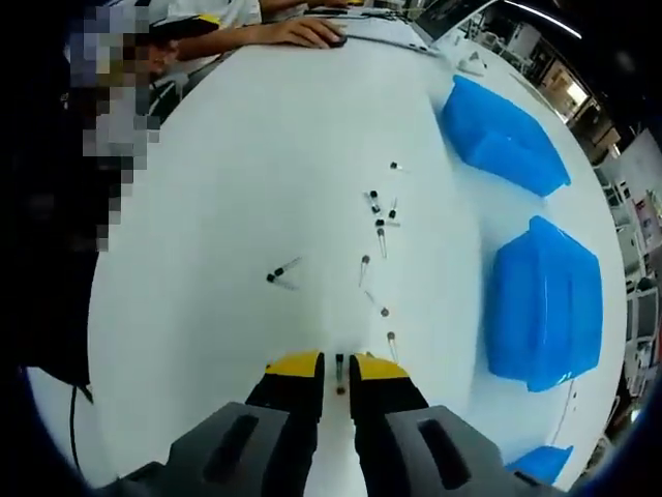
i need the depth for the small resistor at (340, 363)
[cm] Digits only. 11.9
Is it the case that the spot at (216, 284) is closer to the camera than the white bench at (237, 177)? yep
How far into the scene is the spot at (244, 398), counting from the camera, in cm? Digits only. 10.7
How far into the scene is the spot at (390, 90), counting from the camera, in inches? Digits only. 8.5
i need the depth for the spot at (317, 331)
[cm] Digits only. 12.5
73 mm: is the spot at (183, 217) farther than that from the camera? yep
